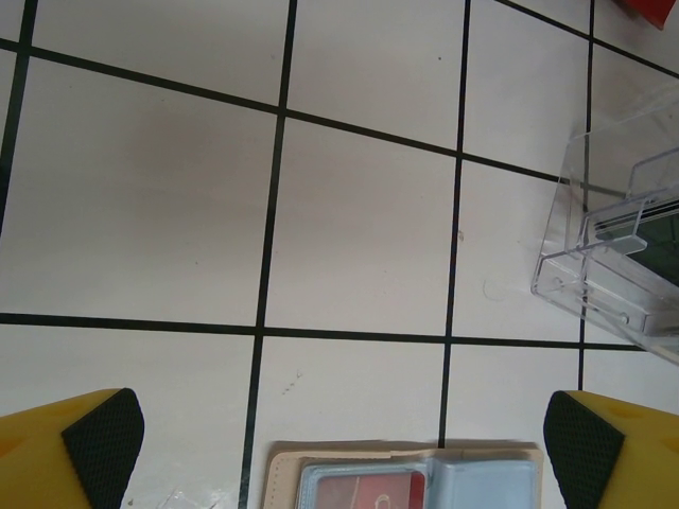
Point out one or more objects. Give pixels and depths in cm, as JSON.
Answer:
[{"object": "holder", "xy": [483, 490], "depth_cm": 20.9}]

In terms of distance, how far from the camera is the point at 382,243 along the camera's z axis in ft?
0.681

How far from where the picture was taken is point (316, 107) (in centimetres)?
19.8

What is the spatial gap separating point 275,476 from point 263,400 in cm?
3.3

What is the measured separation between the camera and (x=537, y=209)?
0.811 ft

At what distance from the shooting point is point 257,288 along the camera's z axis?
18.3cm

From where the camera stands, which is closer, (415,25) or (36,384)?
(36,384)

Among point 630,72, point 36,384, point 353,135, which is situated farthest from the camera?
point 630,72

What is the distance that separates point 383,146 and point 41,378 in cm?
17.5

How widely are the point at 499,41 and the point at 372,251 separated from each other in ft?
0.492

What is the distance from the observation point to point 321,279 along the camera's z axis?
195 mm

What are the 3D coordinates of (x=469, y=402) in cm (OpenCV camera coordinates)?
(7.0, 7.7, 22.2)

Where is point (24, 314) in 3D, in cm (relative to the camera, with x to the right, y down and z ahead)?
(-11.4, 2.1, 15.1)

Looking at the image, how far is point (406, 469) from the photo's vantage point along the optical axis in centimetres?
19.8

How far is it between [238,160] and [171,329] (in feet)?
0.251

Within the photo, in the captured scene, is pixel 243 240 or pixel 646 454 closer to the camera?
pixel 646 454

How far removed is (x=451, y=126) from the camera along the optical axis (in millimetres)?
227

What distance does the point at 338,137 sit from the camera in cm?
20.2
